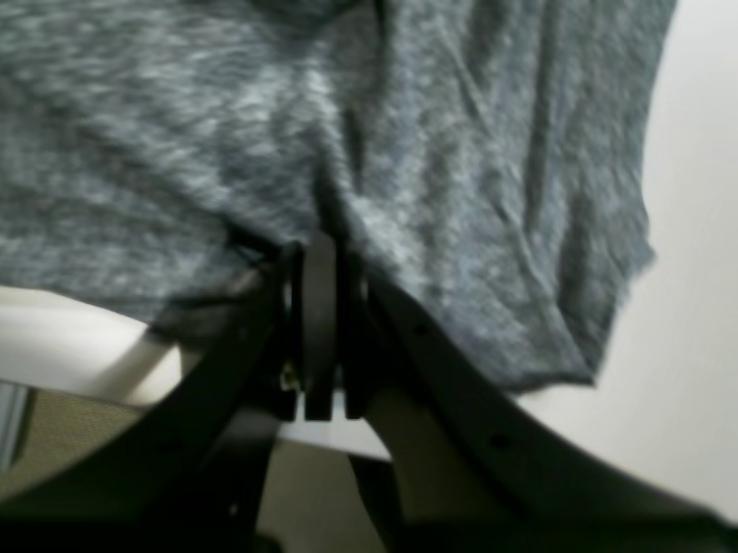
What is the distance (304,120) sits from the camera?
11.3cm

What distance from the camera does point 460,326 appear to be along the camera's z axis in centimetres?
14.0

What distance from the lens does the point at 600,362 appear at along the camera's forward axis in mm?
168

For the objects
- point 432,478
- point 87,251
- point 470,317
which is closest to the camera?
point 432,478

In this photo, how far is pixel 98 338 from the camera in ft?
0.355

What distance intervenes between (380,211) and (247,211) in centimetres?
3.6

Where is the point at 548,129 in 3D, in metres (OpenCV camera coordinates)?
(0.056, -0.046, 0.139)

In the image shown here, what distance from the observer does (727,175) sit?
0.611 ft

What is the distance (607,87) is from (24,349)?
0.192 metres

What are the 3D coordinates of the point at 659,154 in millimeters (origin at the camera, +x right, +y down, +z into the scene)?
(107, -45, 166)

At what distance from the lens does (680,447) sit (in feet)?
0.746

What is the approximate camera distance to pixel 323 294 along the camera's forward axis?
0.095 metres

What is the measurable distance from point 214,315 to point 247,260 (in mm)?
16

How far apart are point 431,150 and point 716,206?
0.142m

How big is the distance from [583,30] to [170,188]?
13.5 centimetres

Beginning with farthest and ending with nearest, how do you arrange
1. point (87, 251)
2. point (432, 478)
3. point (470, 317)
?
point (470, 317) → point (87, 251) → point (432, 478)

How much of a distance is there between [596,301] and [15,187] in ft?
0.594

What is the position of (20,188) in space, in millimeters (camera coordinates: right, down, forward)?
(-85, -21, 94)

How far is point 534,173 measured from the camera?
5.56 inches

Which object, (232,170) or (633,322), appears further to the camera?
(633,322)

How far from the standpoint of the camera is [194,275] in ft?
0.337

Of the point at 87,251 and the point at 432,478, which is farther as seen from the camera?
the point at 87,251

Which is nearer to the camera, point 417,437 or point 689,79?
point 417,437
